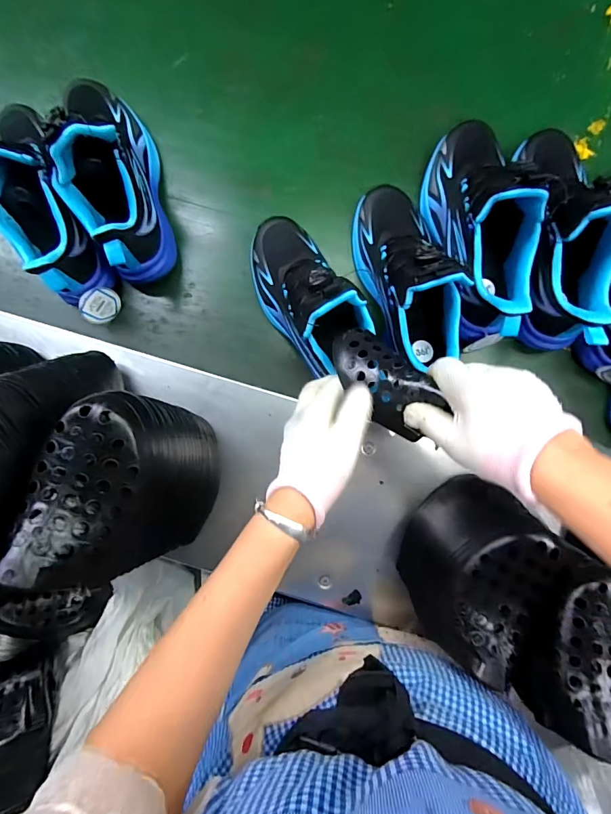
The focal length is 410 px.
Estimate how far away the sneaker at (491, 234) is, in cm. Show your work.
Edges: (453, 128), (516, 337)
True span across the view ≈ 24.0 cm
Apparent span = sqrt((516 - 453)^2 + (337 - 128)^2) = 218 px
Distance from the camera = focal length * true span / apparent span = 410 * 24.0 / 218 = 45.1 cm
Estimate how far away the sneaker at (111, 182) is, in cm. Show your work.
Edges: (53, 109), (172, 272)
True span across the view ≈ 22.5 cm
Apparent span = sqrt((172 - 53)^2 + (272 - 109)^2) = 202 px
Distance from the camera = focal length * true span / apparent span = 410 * 22.5 / 202 = 45.7 cm
